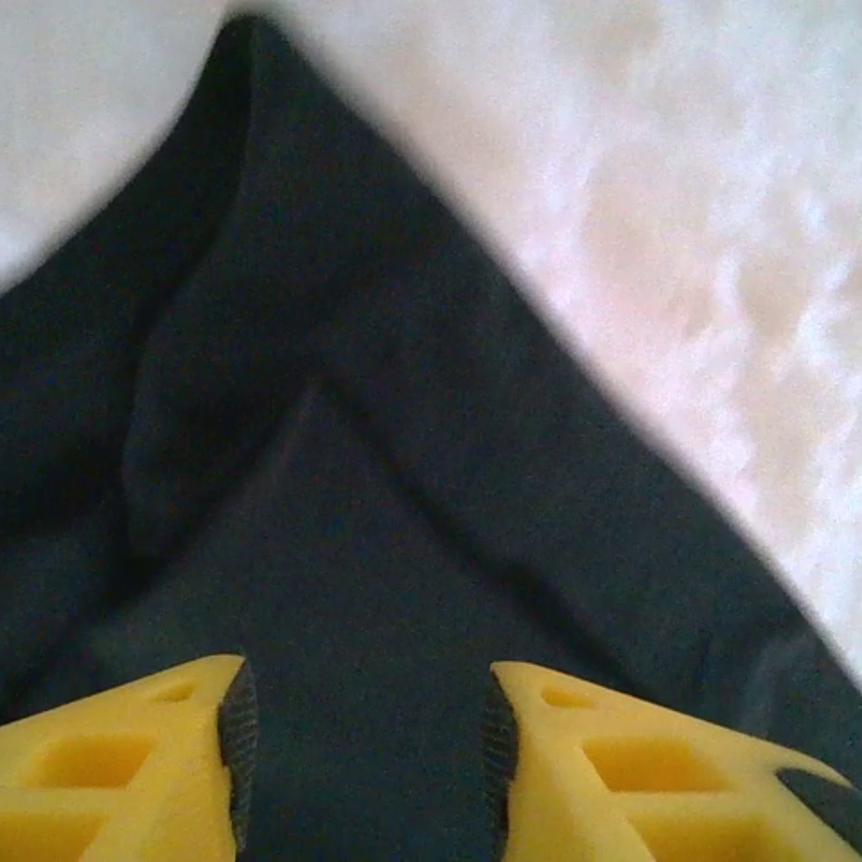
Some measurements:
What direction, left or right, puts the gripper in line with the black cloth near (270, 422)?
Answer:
Left.
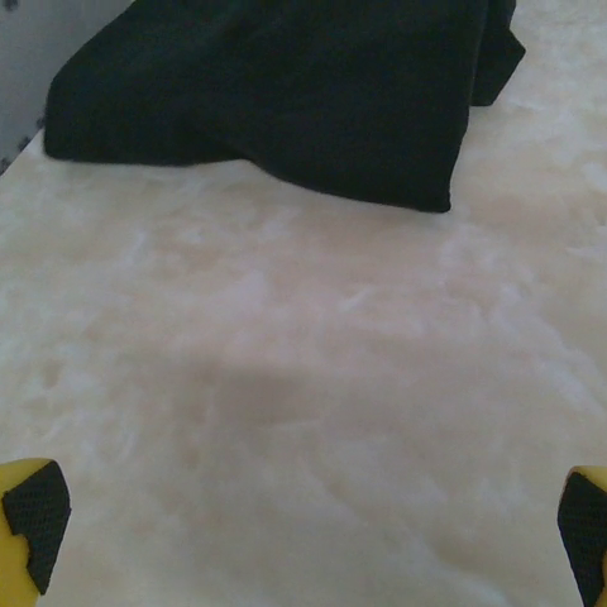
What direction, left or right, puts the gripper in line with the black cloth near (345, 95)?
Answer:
Right.
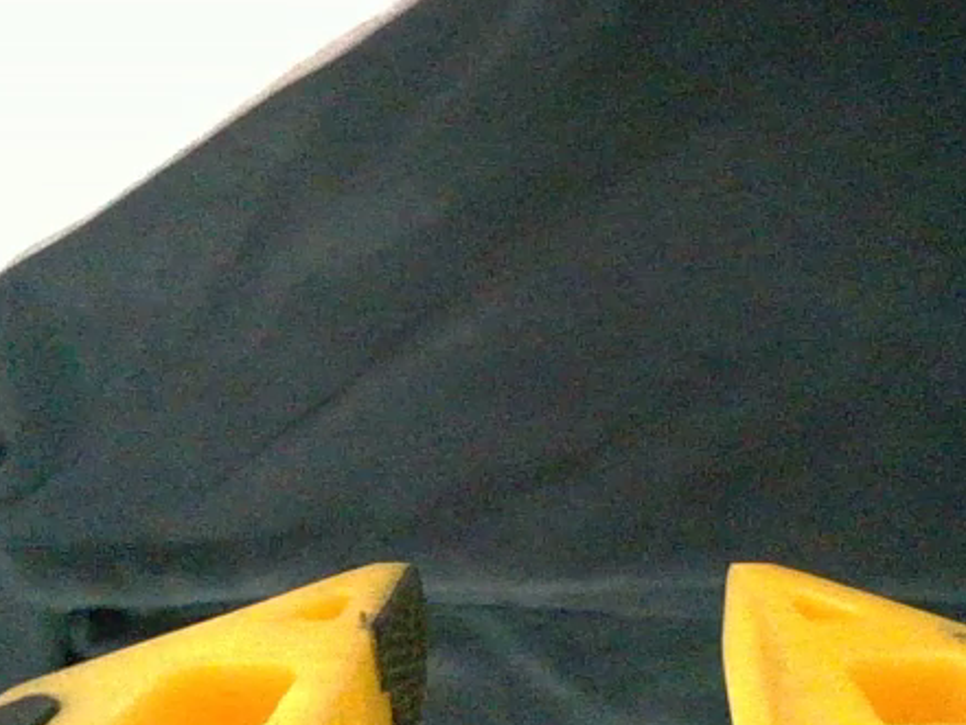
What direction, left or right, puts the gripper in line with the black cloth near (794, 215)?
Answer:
Right.
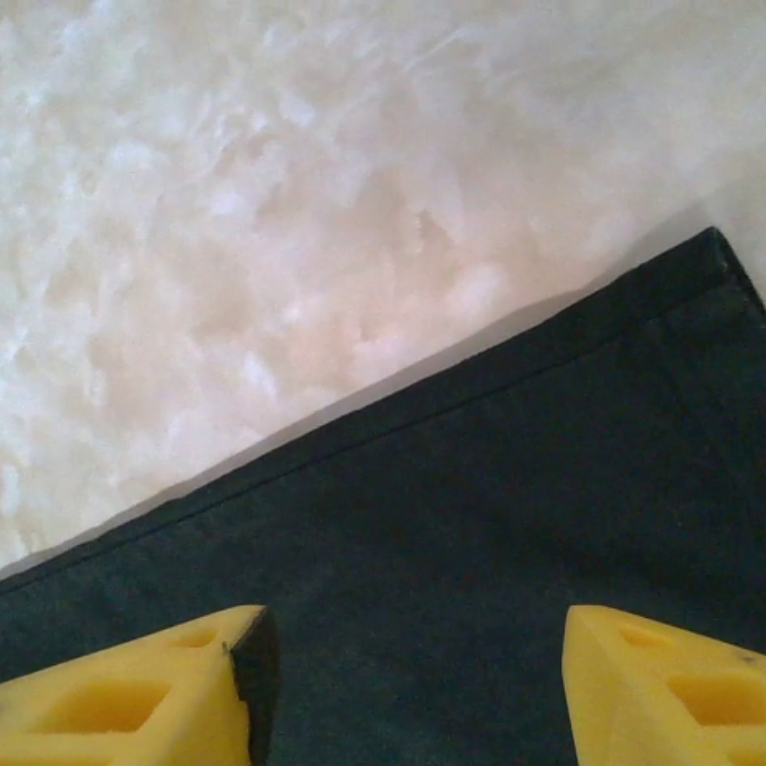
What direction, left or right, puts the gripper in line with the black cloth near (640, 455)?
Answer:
Right.
